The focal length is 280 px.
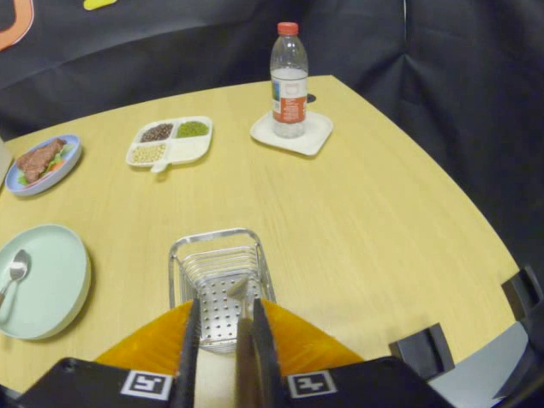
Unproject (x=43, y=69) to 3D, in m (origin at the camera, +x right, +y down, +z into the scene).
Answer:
(-0.706, -0.482, 0.531)

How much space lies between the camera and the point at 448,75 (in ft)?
2.057

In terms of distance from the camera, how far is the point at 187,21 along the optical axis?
0.604 meters

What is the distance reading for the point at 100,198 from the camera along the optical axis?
392 mm

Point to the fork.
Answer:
[245, 357]

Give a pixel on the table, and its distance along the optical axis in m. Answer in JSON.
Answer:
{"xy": [363, 228], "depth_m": 0.335}

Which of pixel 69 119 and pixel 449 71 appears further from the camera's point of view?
pixel 69 119

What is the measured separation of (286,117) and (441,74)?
2.093ft

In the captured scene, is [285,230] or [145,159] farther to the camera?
[145,159]

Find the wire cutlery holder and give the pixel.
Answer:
[220,278]

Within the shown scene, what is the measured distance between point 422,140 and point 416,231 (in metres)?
0.723

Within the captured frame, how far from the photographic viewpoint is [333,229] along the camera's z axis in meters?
0.338

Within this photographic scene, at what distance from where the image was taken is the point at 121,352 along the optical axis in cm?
8.0

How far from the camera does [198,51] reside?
0.687 meters

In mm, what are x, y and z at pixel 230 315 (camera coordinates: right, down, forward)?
(-38, 127, 251)

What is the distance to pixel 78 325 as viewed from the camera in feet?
0.744

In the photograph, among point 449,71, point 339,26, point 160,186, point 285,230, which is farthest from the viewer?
point 339,26

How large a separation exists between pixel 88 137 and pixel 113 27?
40.9 centimetres

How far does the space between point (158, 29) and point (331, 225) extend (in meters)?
0.768

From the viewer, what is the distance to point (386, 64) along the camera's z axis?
2.628 feet

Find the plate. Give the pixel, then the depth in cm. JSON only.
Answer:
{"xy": [56, 289], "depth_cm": 25.4}
